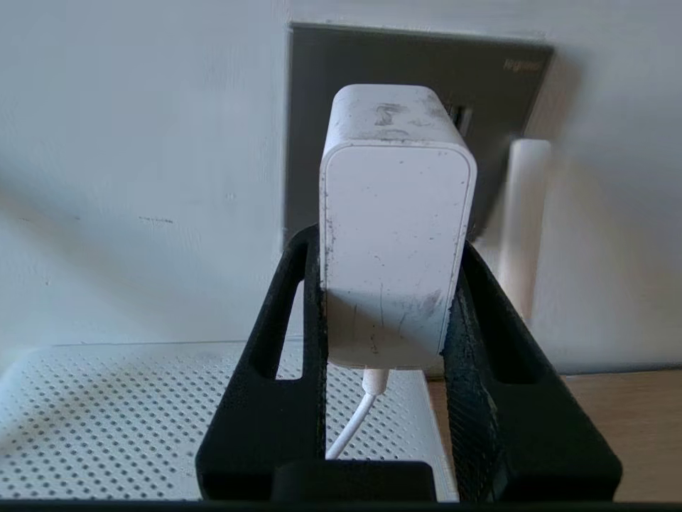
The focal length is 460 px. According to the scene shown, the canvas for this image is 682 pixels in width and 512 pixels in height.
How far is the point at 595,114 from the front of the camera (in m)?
0.192

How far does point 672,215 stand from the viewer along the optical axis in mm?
234

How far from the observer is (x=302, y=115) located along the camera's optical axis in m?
0.162

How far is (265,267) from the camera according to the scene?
0.222 m

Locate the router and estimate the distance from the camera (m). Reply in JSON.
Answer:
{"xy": [97, 419], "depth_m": 0.216}

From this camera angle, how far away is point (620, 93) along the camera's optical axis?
0.613 ft

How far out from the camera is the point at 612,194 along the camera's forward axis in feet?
0.726

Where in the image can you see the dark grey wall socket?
(417, 78)

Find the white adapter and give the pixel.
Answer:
[396,235]

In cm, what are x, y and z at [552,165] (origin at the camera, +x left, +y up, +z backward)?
(-9.3, 4.0, -20.4)

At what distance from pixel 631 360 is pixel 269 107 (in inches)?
11.57

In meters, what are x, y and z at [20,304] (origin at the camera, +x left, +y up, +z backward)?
(0.159, -0.024, -0.225)

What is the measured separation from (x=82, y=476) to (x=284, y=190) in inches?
5.96

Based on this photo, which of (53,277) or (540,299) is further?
(540,299)

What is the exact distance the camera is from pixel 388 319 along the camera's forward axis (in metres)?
0.105

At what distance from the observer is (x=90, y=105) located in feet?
0.536

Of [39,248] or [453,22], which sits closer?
[453,22]

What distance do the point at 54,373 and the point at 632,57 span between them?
0.299 meters

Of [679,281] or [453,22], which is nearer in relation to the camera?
[453,22]

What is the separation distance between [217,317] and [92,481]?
9.1cm
